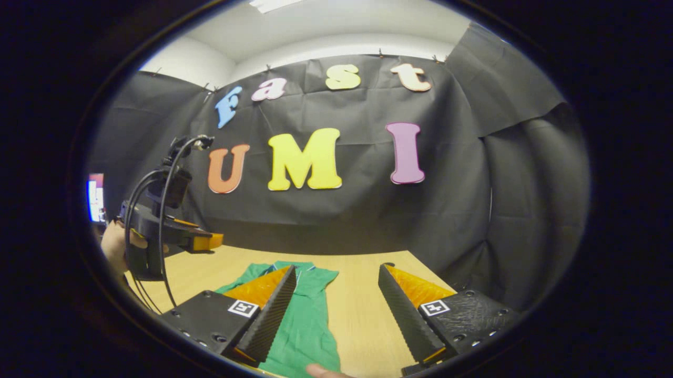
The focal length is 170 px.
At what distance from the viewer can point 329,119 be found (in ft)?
2.582

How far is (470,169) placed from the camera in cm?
63.7

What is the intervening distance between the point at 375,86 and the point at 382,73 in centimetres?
17.0

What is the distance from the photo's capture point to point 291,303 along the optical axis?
368mm

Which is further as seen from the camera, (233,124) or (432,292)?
(233,124)

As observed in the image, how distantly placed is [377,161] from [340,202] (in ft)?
0.832

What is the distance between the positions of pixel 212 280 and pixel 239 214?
0.418m

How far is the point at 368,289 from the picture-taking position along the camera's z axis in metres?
0.450

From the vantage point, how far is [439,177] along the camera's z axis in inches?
26.63

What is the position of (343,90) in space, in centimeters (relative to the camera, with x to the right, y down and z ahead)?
(2.9, -67.7, 80.0)

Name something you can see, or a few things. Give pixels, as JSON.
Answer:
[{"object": "shirt", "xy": [307, 325]}, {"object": "lit screen", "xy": [95, 199]}]

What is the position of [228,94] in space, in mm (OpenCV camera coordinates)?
(-890, -915, 908)

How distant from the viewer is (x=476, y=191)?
0.619 meters

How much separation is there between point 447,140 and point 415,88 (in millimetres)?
401

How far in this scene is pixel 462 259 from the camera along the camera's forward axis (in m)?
0.609

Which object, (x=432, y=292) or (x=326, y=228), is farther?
(x=326, y=228)

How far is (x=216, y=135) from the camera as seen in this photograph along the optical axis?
2.796 ft
